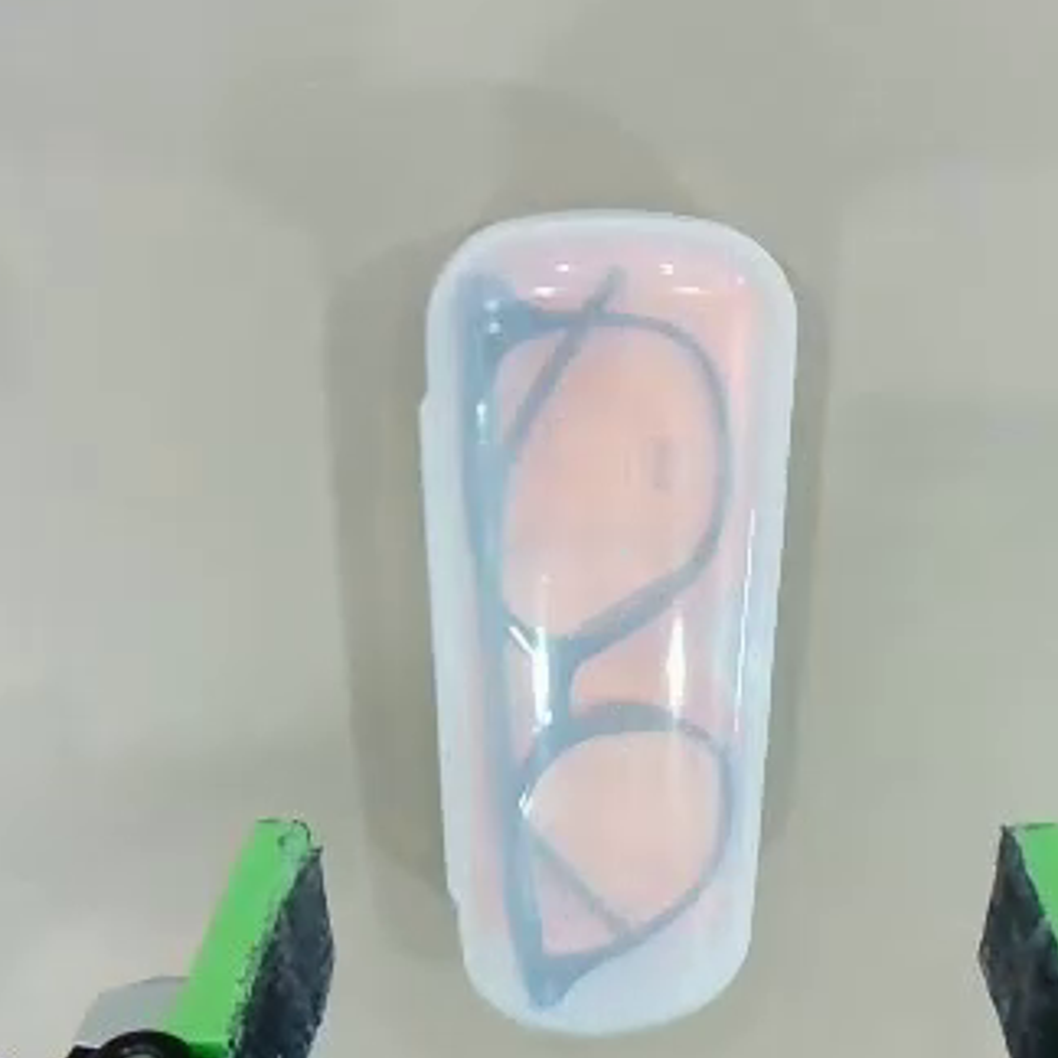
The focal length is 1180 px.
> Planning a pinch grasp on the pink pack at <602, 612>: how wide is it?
~6.9 cm
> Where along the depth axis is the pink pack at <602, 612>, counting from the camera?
~22.8 cm
